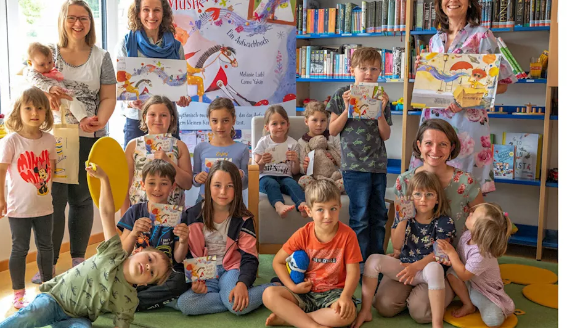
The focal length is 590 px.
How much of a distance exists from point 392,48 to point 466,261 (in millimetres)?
2489

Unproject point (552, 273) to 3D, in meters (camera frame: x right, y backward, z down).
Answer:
(1.53, -3.59, 0.64)

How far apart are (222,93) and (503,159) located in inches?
81.6

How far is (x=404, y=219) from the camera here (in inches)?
110

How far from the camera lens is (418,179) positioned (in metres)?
2.78

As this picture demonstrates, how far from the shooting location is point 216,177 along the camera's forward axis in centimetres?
289

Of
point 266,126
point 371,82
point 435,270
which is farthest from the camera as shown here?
point 266,126

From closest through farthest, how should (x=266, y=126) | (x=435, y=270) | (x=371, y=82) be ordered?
1. (x=435, y=270)
2. (x=371, y=82)
3. (x=266, y=126)

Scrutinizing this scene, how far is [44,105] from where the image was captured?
2724 millimetres

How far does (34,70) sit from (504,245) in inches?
92.3

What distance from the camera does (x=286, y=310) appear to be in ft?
8.43

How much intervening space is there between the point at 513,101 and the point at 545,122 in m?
0.48

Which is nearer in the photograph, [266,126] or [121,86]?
[121,86]

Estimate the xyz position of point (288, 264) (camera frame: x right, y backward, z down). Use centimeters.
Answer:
(-1, -271, 46)

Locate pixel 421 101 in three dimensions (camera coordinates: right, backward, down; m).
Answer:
(0.67, -3.07, -0.32)

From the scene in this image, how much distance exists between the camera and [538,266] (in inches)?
150

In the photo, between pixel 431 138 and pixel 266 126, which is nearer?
pixel 431 138

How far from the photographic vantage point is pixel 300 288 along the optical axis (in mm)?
2638

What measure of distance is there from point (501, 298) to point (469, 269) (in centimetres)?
23

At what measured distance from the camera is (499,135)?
4.51 meters

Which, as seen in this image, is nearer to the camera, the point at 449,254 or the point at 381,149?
the point at 449,254

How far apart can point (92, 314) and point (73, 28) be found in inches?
56.9

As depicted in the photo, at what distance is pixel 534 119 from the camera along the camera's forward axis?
4.30m
